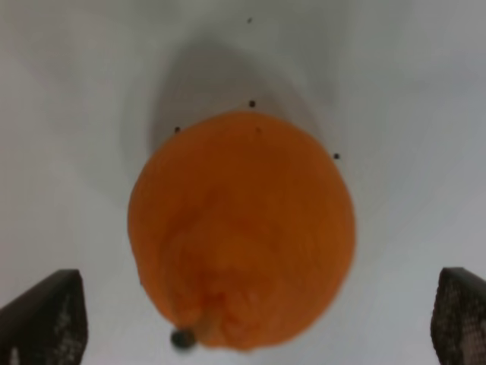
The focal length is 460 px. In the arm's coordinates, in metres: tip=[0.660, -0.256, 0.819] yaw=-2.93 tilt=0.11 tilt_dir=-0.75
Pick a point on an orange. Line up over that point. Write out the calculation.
Orange: at (241, 220)
Going straight down, the gripper lands at: (260, 284)
Error right in the image ≈ -0.006 m
Error up in the image ≈ 0.015 m
Image right, in the arm's axes = (cos(yaw), sin(yaw)) = (cos(-2.93), sin(-2.93)) = (-0.978, -0.210)
Image up, in the arm's axes = (-sin(yaw), cos(yaw)) = (0.210, -0.978)
Move = error right × image right + error up × image up = -0.006 × (-0.978, -0.210) + 0.015 × (0.210, -0.978) = (0.009, -0.013) m
Goal = tip + move = (0.660, -0.256) + (0.009, -0.013) = (0.669, -0.269) m
Distance to move = √(0.009² + (-0.013)²) = 0.016 m
Lined up to begin with (within 0.02 m)? 0.016 < 0.02, so yes
